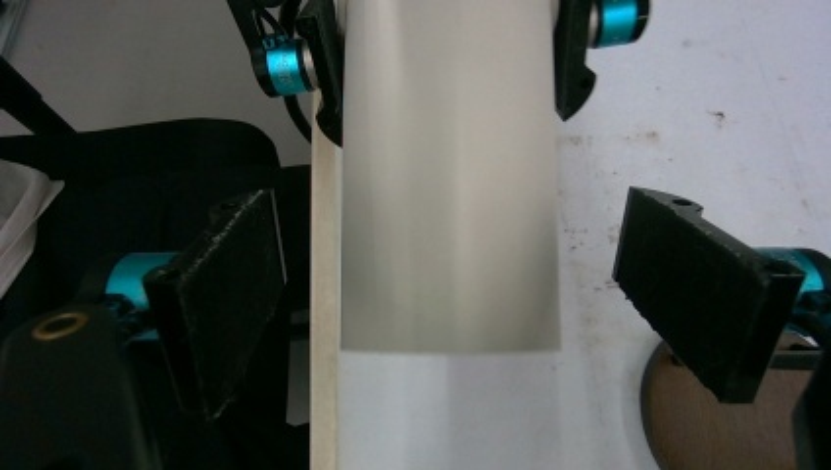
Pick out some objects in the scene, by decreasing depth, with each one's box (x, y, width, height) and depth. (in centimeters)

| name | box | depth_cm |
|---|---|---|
| black office chair | [0, 59, 310, 409] | 41.5 |
| brown round coaster | [641, 343, 170, 127] | 21.6 |

